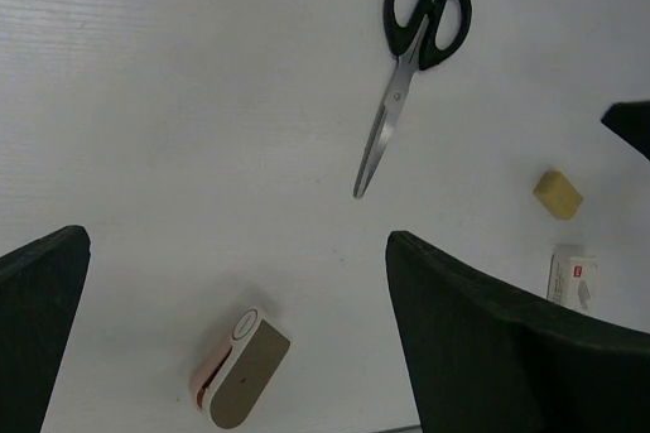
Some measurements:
The small beige block is approximately 1 in in width.
